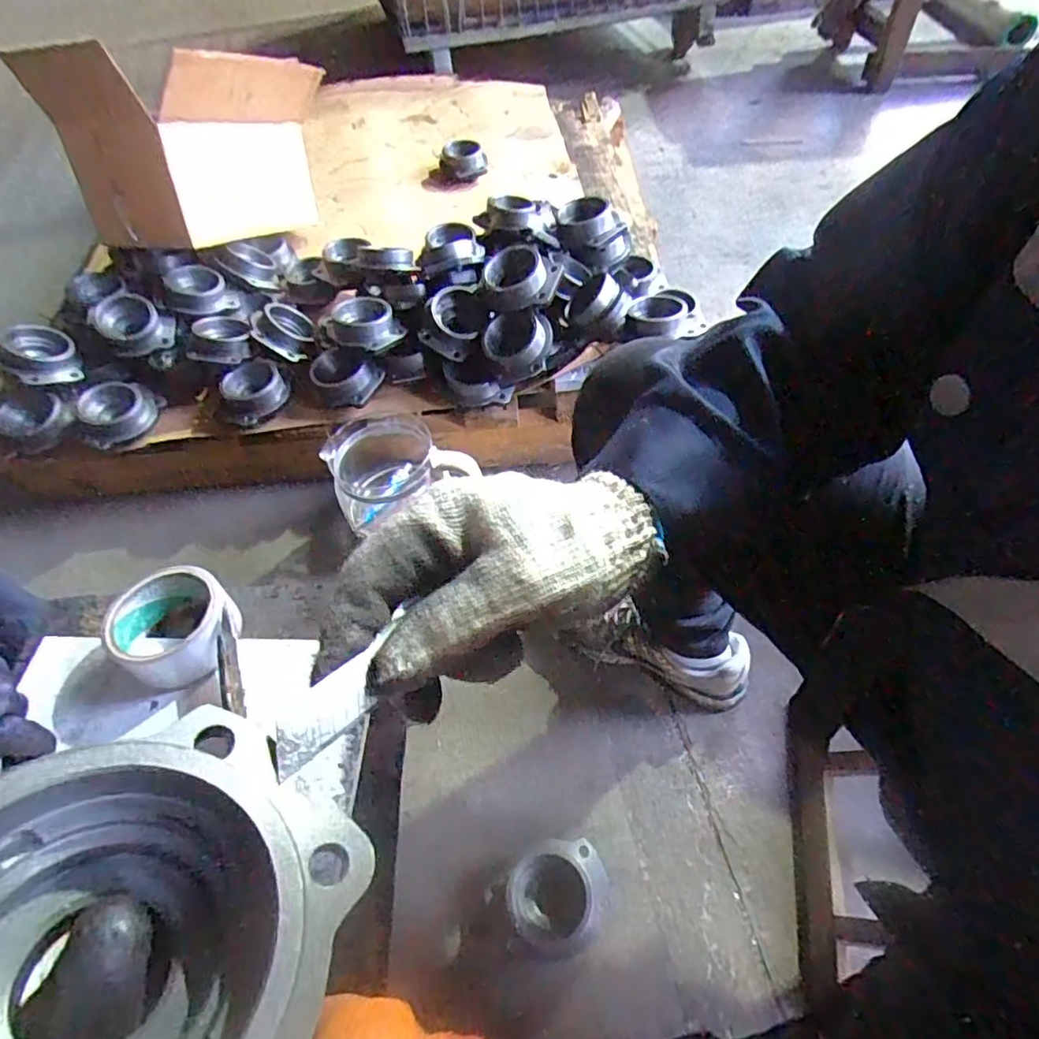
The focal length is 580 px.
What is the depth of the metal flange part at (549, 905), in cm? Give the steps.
Edges: (556, 839), (556, 958)
True size ≈ 11.7 cm
Size in pixels = 958 − 839 = 119 px
Distance from the camera = focal length × true size ÷ size in pixels = 580 × 11.7 ÷ 119 = 57.0 cm
